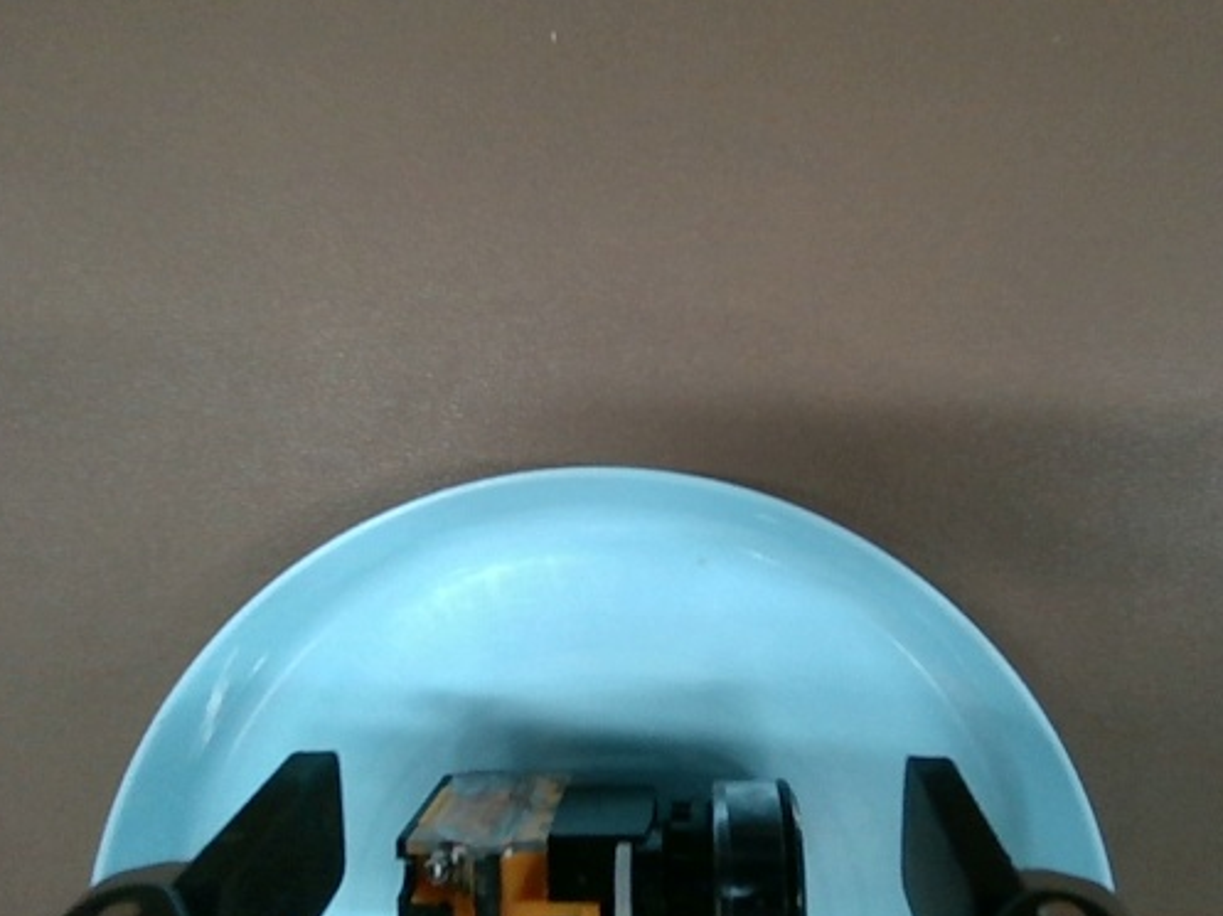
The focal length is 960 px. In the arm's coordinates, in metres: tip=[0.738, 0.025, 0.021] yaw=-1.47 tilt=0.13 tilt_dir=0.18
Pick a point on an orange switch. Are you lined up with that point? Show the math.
Orange switch: at (601, 895)
Where the gripper would land: (622, 809)
Gap right in the image ≈ -0.003 m
Gap up in the image ≈ -0.010 m
Image right, in the arm's axes = (cos(yaw), sin(yaw)) = (cos(-1.47), sin(-1.47)) = (0.101, -0.995)
Image up, in the arm's axes = (-sin(yaw), cos(yaw)) = (0.995, 0.101)
Move = gap right × image right + gap up × image up = -0.003 × (0.101, -0.995) + (-0.010) × (0.995, 0.101) = (-0.010, 0.002) m
Target = tip + move = (0.738, 0.025) + (-0.010, 0.002) = (0.728, 0.027) m
Distance to move = √((-0.010)² + 0.002²) = 0.010 m
Lined up (within 0.02 m)? 0.010 < 0.02, so yes
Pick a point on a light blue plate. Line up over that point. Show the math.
Light blue plate: at (601, 587)
Where the gripper would land: (622, 809)
Gap right in the image ≈ -0.004 m
Gap up in the image ≈ 0.037 m
Image right, in the arm's axes = (cos(yaw), sin(yaw)) = (cos(-1.47), sin(-1.47)) = (0.101, -0.995)
Image up, in the arm's axes = (-sin(yaw), cos(yaw)) = (0.995, 0.101)
Move = gap right × image right + gap up × image up = -0.004 × (0.101, -0.995) + 0.037 × (0.995, 0.101) = (0.036, 0.008) m
Target = tip + move = (0.738, 0.025) + (0.036, 0.008) = (0.774, 0.033) m
Distance to move = √(0.036² + 0.008²) = 0.037 m
Already lined up (within 0.02 m)? 0.037 ≥ 0.02, so no
